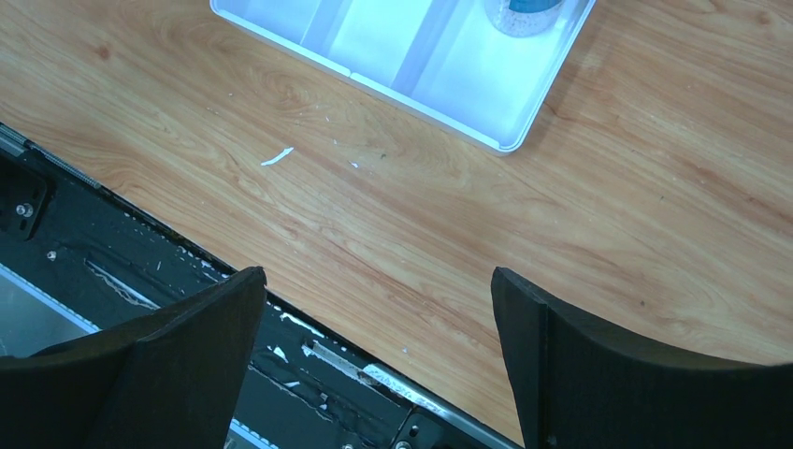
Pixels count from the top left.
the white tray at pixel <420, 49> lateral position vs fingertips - 27 mm to the right
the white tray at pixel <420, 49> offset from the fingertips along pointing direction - 234 mm
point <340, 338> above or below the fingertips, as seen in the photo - below
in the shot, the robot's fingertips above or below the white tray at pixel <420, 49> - below
